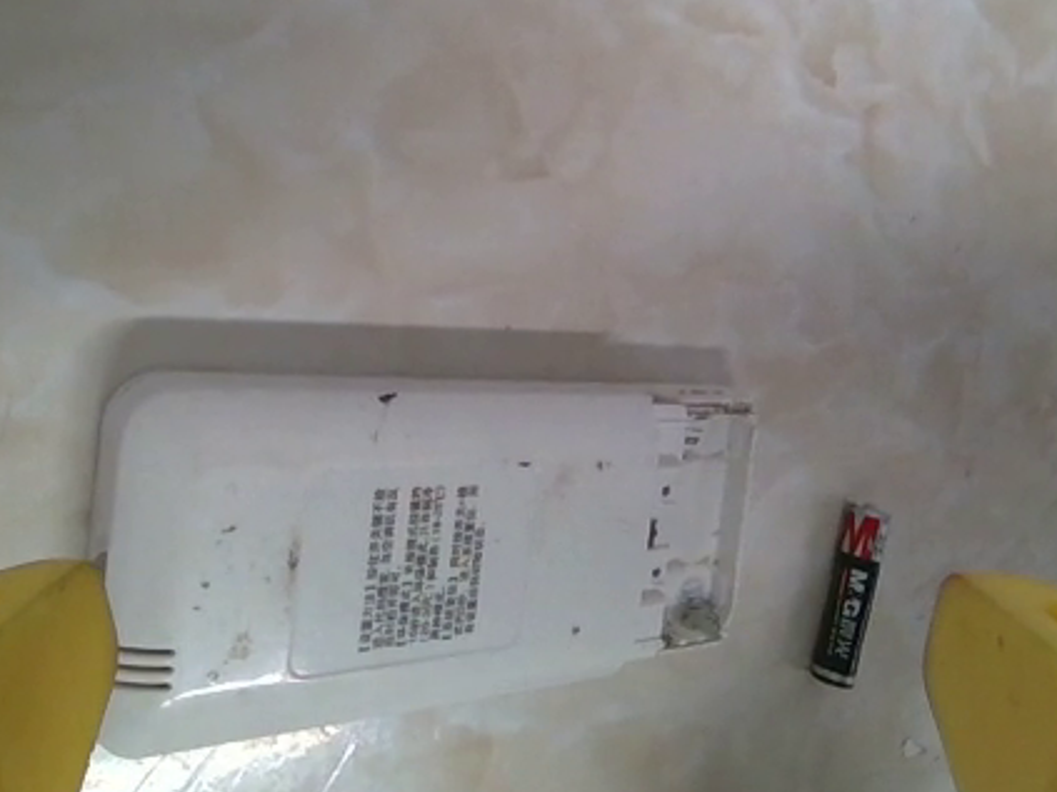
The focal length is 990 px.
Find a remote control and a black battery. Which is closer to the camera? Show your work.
Remote control: at (408, 563), depth ≈ 15.4 cm
Black battery: at (853, 590), depth ≈ 23.4 cm
Compare the depths: 15.4 < 23.4
Closer to the camera: remote control
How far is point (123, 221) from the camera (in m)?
0.144
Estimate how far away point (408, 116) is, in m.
0.169
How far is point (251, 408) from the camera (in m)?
0.142
